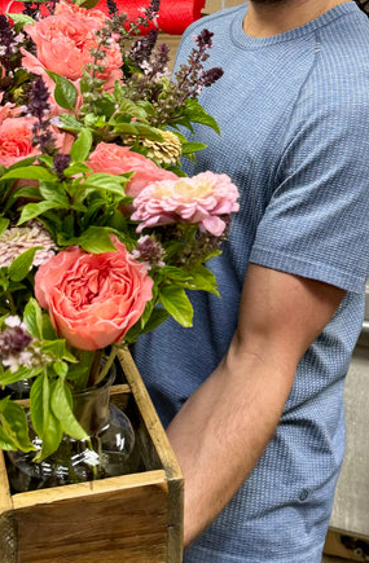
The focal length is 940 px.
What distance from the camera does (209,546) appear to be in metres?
1.20

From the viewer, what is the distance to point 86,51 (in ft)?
2.71

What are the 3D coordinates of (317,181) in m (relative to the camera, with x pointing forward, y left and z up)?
(1.04, -0.15, 0.11)

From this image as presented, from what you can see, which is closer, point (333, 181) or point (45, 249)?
point (45, 249)

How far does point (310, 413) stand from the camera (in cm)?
120

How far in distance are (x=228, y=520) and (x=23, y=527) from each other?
478 millimetres

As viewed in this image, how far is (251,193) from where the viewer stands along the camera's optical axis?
1.13m

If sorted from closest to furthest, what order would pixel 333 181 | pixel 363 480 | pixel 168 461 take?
pixel 168 461 < pixel 333 181 < pixel 363 480

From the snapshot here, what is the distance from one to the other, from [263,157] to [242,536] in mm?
473

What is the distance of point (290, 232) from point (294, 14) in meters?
0.32

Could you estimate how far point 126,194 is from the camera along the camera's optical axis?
2.41ft

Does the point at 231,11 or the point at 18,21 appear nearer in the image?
the point at 18,21

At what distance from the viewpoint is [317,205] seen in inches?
41.0

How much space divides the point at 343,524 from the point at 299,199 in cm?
111

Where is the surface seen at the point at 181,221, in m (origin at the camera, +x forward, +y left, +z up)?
(0.72, 0.00, 0.05)

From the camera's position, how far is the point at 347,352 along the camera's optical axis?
124 cm

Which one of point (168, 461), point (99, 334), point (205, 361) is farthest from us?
point (205, 361)

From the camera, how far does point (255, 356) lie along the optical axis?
104cm

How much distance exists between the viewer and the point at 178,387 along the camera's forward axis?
1.24m

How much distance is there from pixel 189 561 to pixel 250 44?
67cm

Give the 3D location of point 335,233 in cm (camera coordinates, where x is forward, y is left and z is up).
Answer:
(104, -16, 5)

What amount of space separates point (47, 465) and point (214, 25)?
748 mm

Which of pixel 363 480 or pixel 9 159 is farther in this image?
pixel 363 480
